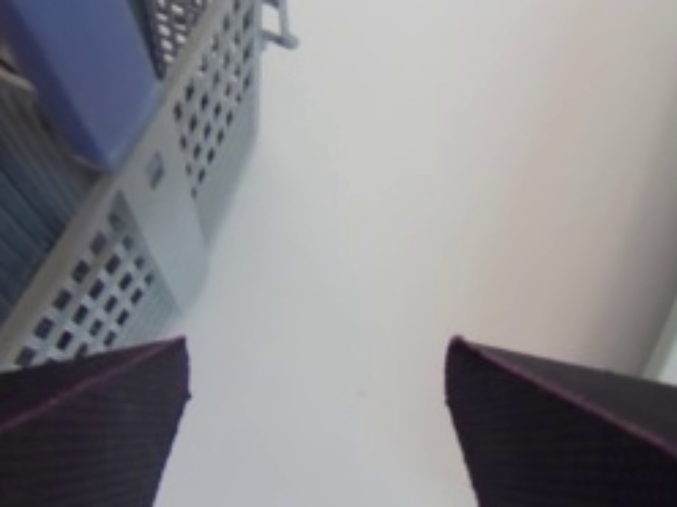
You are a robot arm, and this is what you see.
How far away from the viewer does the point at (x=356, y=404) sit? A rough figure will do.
215 mm
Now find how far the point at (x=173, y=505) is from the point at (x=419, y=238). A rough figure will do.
134 mm
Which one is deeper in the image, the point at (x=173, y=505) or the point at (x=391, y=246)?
The point at (x=391, y=246)
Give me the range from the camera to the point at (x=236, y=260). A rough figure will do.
227 mm
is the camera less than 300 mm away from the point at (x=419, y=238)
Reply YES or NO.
YES
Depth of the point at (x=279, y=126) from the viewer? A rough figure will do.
247 mm
